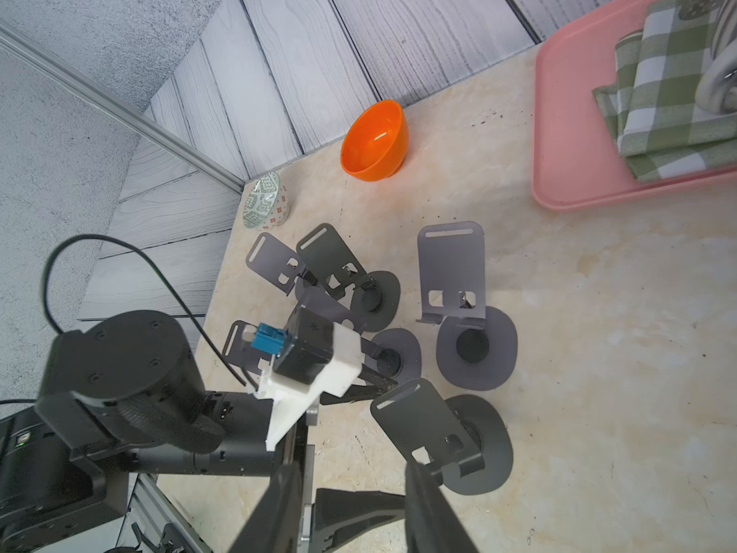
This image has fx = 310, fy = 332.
From the current fingertip position, the pink tray @ (582, 175) is reached by moving 22 centimeters right, 5 centimeters up and 26 centimeters forward.
